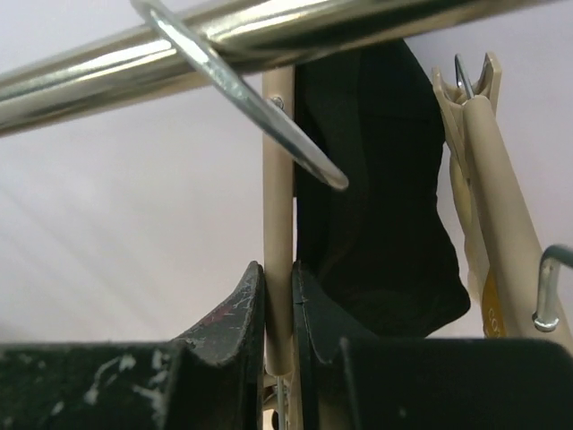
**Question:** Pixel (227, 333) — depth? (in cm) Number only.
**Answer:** 8.0

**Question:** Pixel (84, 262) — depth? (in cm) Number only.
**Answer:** 49.4

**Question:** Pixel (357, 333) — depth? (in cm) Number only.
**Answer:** 8.1

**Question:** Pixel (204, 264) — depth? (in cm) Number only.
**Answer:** 45.7

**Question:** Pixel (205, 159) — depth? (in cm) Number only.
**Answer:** 35.3

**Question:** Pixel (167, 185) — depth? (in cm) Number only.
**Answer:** 38.1

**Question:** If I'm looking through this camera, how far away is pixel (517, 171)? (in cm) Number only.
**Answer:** 31.2

